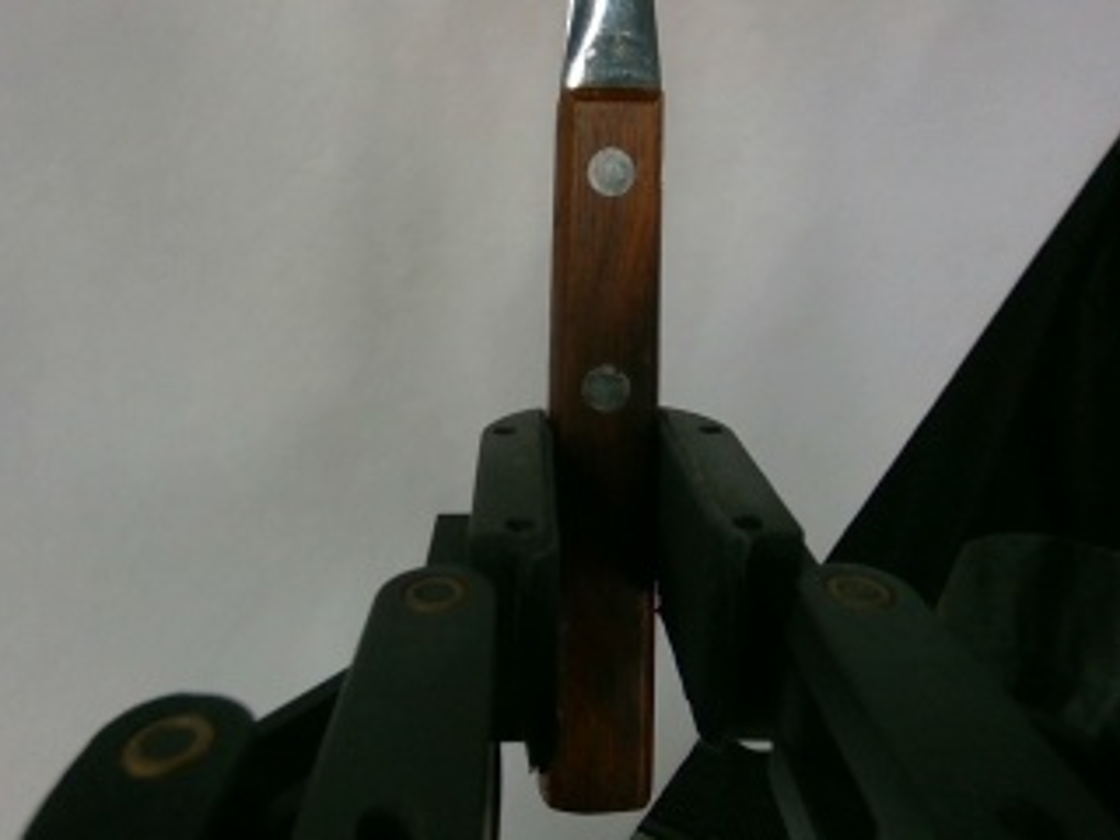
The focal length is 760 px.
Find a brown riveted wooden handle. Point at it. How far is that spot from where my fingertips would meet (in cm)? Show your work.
Where the fingertips would meet: pixel (603, 470), depth ≈ 11.4 cm
Brown riveted wooden handle: pixel (607, 236), depth ≈ 8.3 cm
Forward = object depth − fingertip depth = 8.3 − 11.4 = -3.1 cm
Right of the fingertips ≈ -0.2 cm
Down from the fingertips ≈ -2.8 cm
Straight-line distance = √(forward² + right² + down²) = √((-3.1)² + (-0.2)² + (-2.8)²) = 4.2 cm
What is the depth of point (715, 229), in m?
0.146
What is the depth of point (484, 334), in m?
0.142
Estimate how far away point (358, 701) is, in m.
0.054
